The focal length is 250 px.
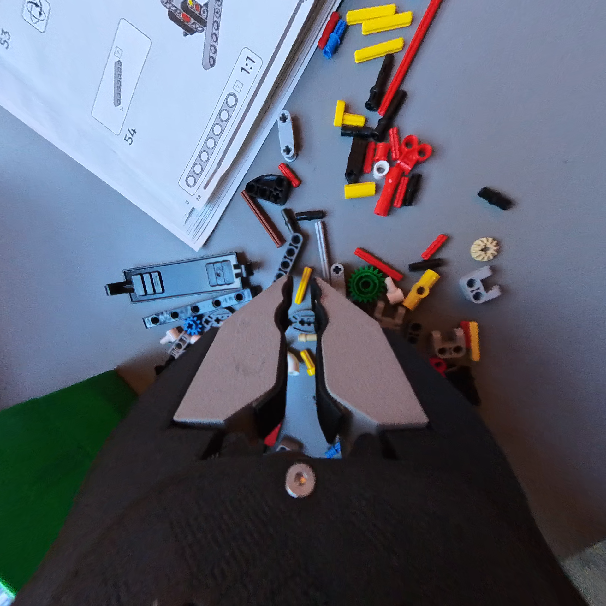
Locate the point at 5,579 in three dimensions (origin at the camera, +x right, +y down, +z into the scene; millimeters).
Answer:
(-115, 107, 98)

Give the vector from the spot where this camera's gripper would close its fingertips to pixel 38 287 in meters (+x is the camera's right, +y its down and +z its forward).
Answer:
(-0.204, 0.003, 0.044)

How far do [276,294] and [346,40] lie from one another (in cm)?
13.8

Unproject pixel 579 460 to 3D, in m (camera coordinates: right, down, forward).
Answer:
(0.165, 0.094, 0.152)

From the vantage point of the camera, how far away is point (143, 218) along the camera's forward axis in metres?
0.170

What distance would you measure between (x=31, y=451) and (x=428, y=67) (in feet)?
0.916

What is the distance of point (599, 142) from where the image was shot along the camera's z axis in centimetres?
12.2

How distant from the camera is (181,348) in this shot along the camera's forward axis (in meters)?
0.176

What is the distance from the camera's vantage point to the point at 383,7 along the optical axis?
0.123 metres

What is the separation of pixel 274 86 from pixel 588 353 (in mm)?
226

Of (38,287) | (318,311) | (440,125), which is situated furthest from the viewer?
(38,287)

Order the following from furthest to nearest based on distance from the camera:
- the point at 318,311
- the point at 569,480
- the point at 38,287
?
the point at 38,287 > the point at 569,480 > the point at 318,311

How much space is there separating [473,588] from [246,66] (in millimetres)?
199

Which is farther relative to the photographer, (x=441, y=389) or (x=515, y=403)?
(x=515, y=403)

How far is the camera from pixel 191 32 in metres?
0.136

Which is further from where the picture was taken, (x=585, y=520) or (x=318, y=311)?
(x=585, y=520)

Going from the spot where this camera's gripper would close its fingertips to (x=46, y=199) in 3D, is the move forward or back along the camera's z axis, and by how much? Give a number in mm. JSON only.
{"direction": "forward", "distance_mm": 28}

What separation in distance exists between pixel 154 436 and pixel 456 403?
0.077 meters

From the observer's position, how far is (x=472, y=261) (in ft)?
0.466

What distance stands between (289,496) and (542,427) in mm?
183

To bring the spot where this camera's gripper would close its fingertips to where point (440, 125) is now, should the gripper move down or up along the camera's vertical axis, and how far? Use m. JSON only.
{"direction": "up", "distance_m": 0.078}

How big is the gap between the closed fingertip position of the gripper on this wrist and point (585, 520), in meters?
0.231

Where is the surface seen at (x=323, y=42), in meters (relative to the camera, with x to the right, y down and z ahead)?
(0.010, -0.134, 0.130)

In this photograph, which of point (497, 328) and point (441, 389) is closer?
point (441, 389)

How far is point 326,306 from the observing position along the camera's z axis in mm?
106

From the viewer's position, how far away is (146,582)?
3.8 centimetres

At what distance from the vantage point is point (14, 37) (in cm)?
15.6
